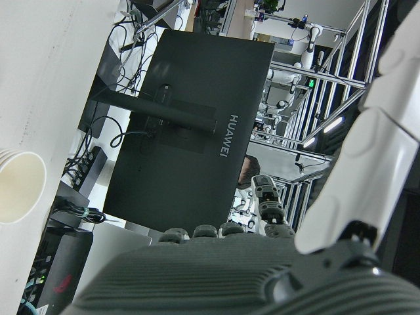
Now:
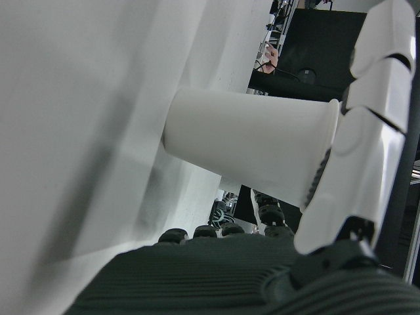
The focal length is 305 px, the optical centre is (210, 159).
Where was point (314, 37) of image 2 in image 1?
[175, 56]
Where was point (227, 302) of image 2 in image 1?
on the gripper
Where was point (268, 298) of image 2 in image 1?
on the gripper
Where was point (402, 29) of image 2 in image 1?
out of view
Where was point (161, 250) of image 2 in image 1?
on the gripper
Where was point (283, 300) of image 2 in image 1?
on the gripper
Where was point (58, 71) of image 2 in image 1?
out of view
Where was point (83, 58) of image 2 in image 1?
out of view
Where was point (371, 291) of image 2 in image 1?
on the gripper
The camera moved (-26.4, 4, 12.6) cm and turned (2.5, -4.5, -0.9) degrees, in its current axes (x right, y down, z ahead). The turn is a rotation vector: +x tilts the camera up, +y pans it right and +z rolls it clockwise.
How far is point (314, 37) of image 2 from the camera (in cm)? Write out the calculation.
In image 1: (175, 56)
Lens distortion: small
Without the rotation = (175, 56) rotated by (-2.5, 4.5, 0.9) degrees = (201, 71)
Disparity in x = 201 - 314 = -113 px
Pixels from centre = 201 - 210 = -9 px
Depth = (focal length · move right - pixels from centre · move ahead) / disparity = (305 · (-26.4) - (-9) · 12.6) / (-113) = (-8052 - (-113.4)) / (-113) = -7938.6 / (-113) = 70.3 cm
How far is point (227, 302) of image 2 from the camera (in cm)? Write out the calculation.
In image 1: it moves with the camera, so can't triangulate
Depth by eye ≈ 7.6 cm
